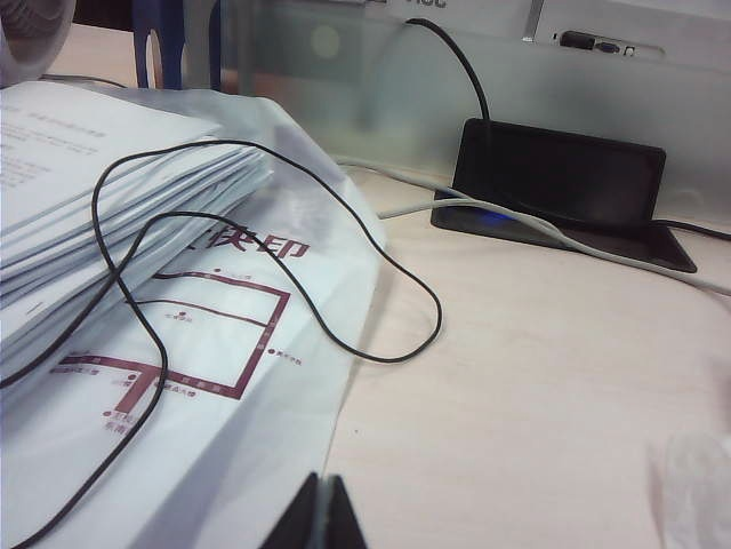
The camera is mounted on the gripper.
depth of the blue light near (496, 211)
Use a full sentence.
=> The depth of the blue light near (496, 211) is 55.5 centimeters.
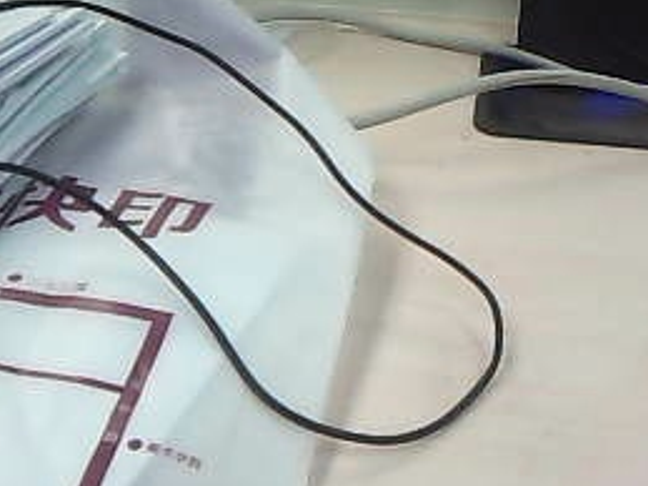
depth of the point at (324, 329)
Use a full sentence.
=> The depth of the point at (324, 329) is 37.5 centimeters.
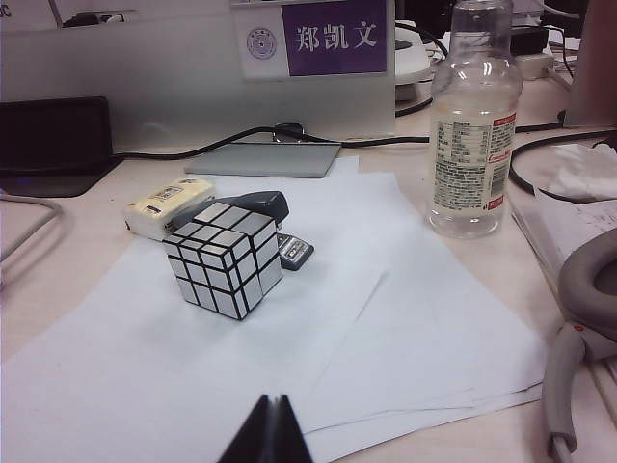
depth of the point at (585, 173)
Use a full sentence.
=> The depth of the point at (585, 173) is 41.4 centimeters.
